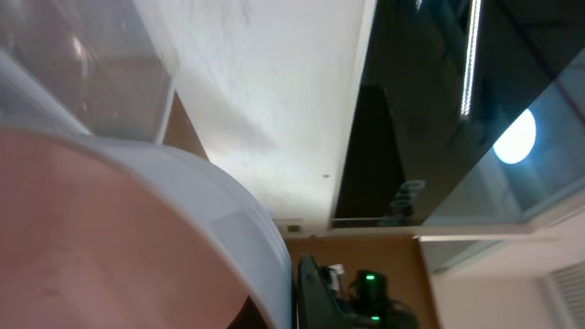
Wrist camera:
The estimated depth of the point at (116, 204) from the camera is 0.112 meters.
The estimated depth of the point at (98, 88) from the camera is 0.331 meters.
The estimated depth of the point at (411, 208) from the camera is 1.135 meters.
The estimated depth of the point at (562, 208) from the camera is 0.864 meters.
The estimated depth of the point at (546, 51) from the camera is 0.562 meters.
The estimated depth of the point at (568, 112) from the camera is 0.702 meters.
